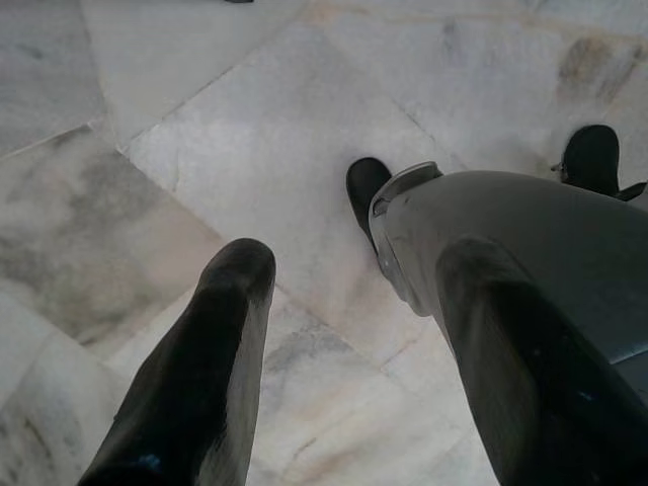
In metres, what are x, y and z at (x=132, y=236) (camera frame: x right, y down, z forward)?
(-0.294, -0.015, 0.617)

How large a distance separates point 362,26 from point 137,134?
1.164 feet

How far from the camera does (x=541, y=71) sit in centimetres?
56.3

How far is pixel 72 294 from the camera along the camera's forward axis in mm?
641

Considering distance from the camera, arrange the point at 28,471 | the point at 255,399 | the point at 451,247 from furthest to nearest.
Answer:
the point at 28,471 → the point at 451,247 → the point at 255,399

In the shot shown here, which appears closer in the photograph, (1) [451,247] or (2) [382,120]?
(1) [451,247]

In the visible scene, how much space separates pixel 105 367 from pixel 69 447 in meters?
0.180

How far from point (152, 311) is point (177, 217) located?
16.1 centimetres

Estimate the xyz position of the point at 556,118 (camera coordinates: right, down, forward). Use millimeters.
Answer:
(337, -184, 576)

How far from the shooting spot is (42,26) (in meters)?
0.548

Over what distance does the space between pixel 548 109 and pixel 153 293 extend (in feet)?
2.149

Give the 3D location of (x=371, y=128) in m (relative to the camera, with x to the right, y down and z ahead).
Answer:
(0.068, -0.169, 0.579)

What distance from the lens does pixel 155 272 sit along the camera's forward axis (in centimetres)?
63.0

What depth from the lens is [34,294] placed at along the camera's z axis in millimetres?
643

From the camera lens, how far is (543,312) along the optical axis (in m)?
0.068

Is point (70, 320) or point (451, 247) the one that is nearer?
point (451, 247)

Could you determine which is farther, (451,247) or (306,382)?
(306,382)

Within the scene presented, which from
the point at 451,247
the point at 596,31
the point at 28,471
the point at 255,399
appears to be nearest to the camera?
the point at 255,399

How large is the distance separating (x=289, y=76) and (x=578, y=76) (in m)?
0.411

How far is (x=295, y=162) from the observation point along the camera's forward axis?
58.9cm

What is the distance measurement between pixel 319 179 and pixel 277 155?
7.0 centimetres

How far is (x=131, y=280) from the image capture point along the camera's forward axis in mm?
633

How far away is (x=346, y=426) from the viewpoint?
0.684 metres
